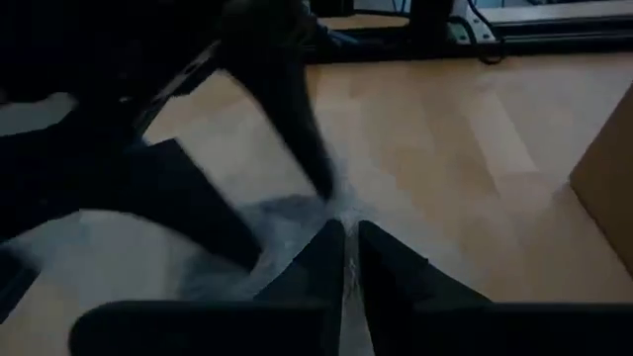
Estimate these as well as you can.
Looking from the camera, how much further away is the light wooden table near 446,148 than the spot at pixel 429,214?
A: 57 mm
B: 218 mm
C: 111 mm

A

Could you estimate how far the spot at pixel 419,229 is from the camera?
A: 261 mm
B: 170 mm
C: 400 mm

A

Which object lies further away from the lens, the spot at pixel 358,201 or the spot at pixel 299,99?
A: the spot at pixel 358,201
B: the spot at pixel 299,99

A

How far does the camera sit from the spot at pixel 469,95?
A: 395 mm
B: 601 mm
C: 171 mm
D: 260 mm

A

